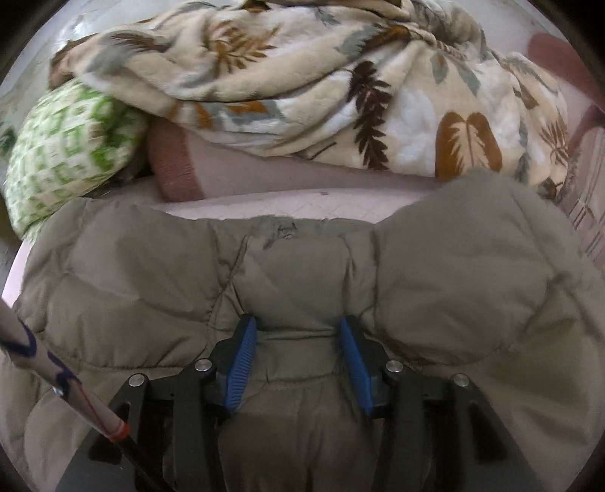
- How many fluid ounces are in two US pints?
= 32 fluid ounces
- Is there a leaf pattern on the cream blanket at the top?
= Yes, there is.
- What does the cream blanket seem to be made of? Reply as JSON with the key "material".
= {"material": "soft plush fabric"}
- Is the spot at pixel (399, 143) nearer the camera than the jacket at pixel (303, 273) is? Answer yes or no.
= no
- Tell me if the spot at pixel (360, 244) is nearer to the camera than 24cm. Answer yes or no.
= yes
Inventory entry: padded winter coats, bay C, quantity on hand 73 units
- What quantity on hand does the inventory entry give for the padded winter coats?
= 73 units
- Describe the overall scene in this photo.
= A gripper with two dark fingers and blue pads is pressed against a puffy grey-brown quilted item. Behind it lie a cream blanket printed with leaves and a green and white patterned pillow. A thin striped stick-like object pokes in from the left.
